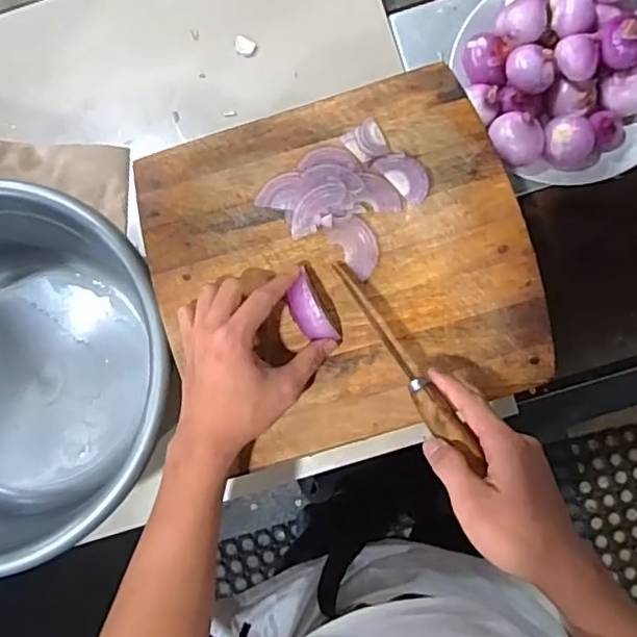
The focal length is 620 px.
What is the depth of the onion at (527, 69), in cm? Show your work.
Opposite edges: (531, 43), (531, 95)
Real size ≈ 4.9 cm
Apparent size = 95 − 43 = 52 px
Depth = focal length × real size ÷ apparent size = 620 × 4.9 ÷ 52 = 58.4 cm
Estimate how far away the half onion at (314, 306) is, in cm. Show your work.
Opposite edges: (299, 267), (341, 341)
Real size ≈ 6.7 cm
Apparent size = √((341 − 299)² + (341 − 267)²) = 85 px
Depth = focal length × real size ÷ apparent size = 620 × 6.7 ÷ 85 = 48.9 cm
